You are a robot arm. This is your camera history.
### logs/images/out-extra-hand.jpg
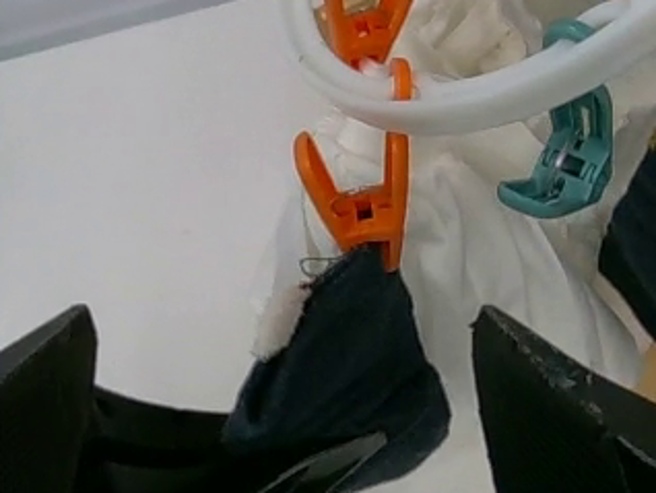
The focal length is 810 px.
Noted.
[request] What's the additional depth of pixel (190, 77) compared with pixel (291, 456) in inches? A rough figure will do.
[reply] 20
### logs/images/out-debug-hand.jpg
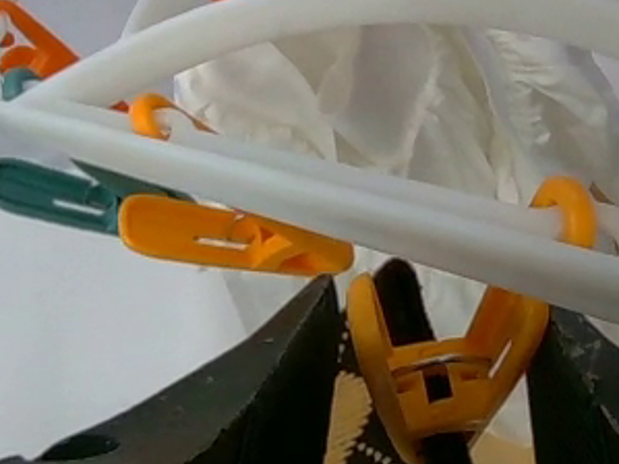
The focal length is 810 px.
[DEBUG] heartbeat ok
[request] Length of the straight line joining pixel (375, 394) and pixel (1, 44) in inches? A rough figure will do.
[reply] 5
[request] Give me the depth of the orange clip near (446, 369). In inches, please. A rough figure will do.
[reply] 5
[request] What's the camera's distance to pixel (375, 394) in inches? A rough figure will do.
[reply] 5
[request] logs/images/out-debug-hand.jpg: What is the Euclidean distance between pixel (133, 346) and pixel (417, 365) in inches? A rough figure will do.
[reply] 24
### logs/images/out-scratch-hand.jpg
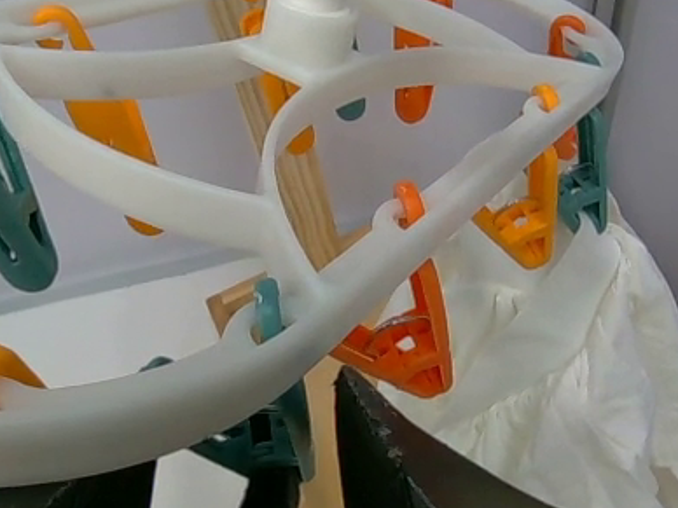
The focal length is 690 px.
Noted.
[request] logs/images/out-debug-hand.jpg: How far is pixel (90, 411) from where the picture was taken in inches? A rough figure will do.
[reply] 27
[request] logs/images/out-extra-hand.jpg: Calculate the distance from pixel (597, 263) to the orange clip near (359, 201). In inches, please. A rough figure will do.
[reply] 8
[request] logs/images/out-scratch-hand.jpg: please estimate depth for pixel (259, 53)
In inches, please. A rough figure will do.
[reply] 7
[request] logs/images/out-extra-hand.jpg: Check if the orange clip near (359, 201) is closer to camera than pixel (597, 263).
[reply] yes
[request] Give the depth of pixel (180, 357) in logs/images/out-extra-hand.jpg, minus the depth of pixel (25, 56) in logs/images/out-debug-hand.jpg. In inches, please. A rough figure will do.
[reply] 18
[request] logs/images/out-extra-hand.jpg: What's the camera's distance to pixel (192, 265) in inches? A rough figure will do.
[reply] 27
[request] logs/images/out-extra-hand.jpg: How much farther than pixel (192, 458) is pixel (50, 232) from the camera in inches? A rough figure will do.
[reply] 20
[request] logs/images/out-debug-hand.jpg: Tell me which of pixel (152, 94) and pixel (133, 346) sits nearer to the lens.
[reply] pixel (152, 94)
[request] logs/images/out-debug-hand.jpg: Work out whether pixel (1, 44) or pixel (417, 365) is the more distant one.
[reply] pixel (1, 44)
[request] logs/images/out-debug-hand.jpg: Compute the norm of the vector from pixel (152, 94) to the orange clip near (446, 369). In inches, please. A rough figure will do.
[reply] 3
